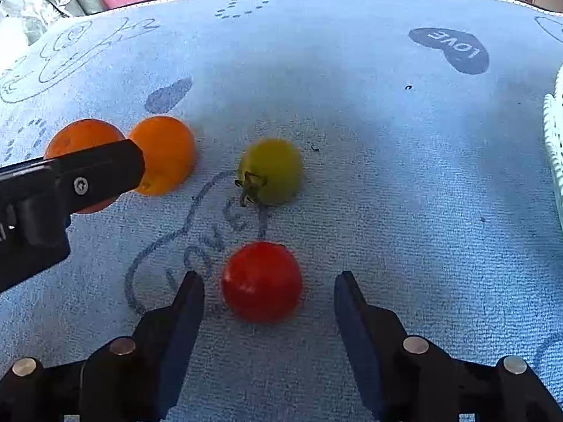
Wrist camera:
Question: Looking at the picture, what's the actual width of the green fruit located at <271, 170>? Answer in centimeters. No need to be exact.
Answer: 3 cm

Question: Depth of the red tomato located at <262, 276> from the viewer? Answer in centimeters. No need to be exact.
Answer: 11 cm

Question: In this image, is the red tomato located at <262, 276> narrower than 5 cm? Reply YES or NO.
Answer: YES

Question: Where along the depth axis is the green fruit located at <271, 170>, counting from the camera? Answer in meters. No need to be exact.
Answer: 0.14 m

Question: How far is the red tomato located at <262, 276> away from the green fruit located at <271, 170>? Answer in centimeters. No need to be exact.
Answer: 5 cm

